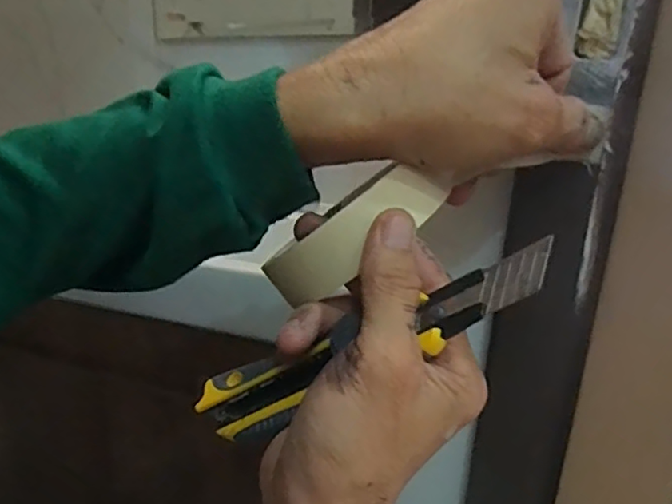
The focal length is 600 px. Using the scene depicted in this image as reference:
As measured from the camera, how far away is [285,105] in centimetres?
22.5

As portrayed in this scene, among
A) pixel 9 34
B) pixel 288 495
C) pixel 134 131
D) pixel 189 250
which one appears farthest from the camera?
pixel 9 34

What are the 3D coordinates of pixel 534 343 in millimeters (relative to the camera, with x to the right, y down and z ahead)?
(112, 54, 335)

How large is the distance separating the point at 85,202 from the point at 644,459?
28.8 cm

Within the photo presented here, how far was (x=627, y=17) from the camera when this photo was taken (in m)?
0.284

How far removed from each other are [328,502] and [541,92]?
0.173 m

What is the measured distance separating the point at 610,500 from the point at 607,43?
0.224 m

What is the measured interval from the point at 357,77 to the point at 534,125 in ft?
0.230

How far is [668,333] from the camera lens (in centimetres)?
28.3

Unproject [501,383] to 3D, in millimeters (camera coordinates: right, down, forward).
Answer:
(98, 79, 345)

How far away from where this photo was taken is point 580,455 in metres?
0.305

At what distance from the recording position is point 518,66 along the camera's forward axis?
0.236m

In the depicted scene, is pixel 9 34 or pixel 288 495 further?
pixel 9 34

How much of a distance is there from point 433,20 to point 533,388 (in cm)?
20.8

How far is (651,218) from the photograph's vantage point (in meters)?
0.280

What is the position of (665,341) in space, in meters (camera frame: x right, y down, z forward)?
(0.157, 0.044, 0.283)

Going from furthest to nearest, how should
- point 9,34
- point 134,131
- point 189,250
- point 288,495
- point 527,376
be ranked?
1. point 9,34
2. point 527,376
3. point 189,250
4. point 134,131
5. point 288,495

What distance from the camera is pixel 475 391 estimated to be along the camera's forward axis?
22.9 centimetres

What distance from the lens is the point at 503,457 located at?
0.355 meters

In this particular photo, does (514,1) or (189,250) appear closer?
(514,1)

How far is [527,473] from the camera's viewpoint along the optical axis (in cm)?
35.0

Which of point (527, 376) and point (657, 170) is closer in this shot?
point (657, 170)

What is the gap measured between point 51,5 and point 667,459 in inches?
53.57
